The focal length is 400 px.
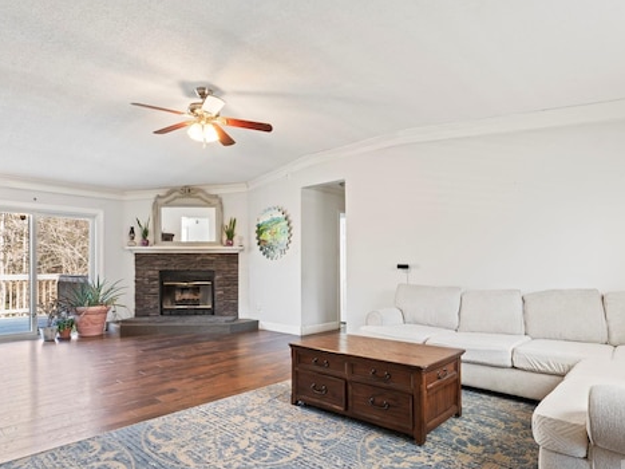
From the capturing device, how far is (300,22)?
268cm

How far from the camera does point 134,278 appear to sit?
7837 millimetres

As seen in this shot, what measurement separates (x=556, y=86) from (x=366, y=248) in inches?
110

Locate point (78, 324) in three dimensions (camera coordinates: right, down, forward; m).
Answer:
(-3.83, 1.50, 6.71)

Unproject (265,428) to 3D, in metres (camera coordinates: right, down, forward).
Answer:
(-0.33, 1.37, 2.78)

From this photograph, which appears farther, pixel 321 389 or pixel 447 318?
pixel 447 318

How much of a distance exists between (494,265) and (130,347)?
4.95 m

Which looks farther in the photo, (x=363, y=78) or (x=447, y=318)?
(x=447, y=318)

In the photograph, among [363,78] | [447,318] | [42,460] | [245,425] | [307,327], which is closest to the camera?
[42,460]

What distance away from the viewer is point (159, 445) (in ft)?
8.34

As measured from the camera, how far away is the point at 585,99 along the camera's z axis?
3.71 meters

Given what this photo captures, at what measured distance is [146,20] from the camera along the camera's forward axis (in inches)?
105

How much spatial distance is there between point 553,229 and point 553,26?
6.74 ft

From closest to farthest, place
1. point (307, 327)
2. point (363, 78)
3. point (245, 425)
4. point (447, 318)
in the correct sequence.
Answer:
point (245, 425) < point (363, 78) < point (447, 318) < point (307, 327)

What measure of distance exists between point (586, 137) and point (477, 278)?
1750 mm

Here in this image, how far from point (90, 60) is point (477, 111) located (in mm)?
3532

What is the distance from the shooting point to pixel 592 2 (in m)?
2.40

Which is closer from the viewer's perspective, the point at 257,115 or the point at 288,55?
the point at 288,55

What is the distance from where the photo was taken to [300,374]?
125 inches

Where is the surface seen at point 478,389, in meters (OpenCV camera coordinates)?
(1.50, 1.39, 3.48)

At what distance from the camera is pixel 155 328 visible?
682cm

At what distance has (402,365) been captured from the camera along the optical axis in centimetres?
255

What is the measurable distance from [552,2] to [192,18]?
2223 millimetres
